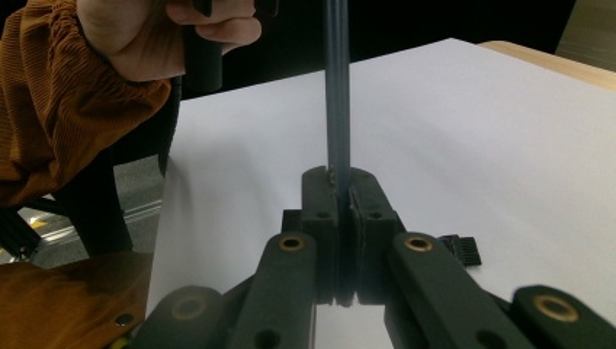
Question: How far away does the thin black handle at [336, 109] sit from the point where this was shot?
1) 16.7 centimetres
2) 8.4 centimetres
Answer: 2) 8.4 centimetres

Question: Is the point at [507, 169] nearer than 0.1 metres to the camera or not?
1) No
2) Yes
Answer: 1) No

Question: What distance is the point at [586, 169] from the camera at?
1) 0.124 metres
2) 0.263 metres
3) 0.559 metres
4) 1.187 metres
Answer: 2) 0.263 metres

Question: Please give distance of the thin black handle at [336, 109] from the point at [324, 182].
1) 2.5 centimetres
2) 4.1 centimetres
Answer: 1) 2.5 centimetres

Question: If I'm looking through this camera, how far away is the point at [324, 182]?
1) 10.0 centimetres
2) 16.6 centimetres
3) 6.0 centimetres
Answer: 1) 10.0 centimetres

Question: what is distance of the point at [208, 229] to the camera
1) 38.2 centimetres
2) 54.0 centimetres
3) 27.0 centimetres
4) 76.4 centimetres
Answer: 3) 27.0 centimetres

